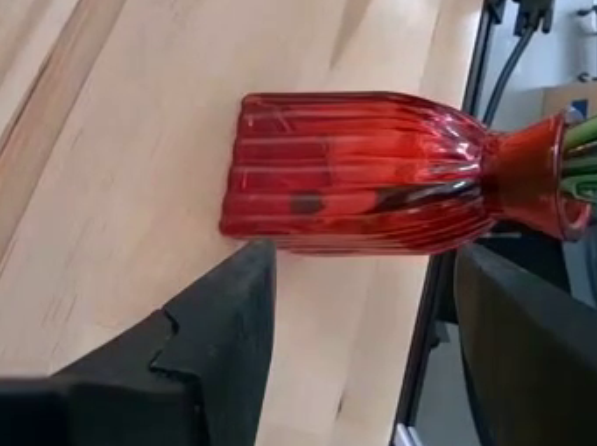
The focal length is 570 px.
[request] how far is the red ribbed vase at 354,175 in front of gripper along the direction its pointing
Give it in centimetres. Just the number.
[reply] 6.7
